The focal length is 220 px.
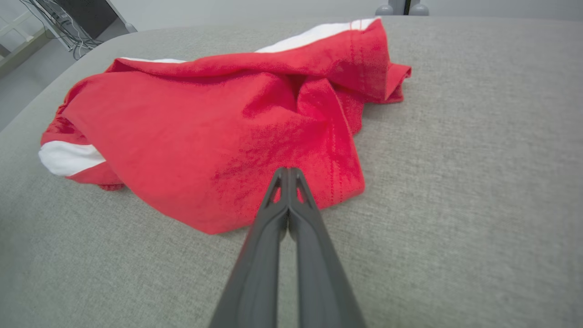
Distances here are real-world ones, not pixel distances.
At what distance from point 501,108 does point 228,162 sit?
0.18 m

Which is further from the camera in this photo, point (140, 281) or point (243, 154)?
point (140, 281)

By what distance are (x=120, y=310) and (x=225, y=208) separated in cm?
10.2

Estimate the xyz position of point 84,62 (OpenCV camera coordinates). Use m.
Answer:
(-0.398, -0.190, 0.415)

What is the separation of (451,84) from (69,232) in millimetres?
337

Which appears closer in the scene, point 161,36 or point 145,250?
point 145,250

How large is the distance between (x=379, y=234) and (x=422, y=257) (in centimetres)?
2.3

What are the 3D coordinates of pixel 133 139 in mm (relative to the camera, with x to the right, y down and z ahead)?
(-103, -14, 146)

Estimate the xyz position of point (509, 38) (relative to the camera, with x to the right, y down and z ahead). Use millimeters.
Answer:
(198, -110, 191)

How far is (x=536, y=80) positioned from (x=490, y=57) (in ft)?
0.13

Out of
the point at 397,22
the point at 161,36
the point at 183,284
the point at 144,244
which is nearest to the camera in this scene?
the point at 183,284

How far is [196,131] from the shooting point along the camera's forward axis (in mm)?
132

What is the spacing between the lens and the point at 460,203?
12.1 centimetres

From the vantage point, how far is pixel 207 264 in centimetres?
13.8

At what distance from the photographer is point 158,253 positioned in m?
0.15

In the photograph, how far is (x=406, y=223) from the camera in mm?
122

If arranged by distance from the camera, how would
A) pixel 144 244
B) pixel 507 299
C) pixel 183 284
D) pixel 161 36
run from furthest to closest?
pixel 161 36 > pixel 144 244 > pixel 183 284 > pixel 507 299

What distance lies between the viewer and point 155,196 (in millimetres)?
123

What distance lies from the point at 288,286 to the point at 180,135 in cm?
10.8

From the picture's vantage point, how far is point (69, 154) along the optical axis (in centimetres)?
16.1

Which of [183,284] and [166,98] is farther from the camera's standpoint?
[166,98]

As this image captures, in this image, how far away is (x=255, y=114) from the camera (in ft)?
0.42

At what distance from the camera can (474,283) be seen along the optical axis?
10.2 centimetres
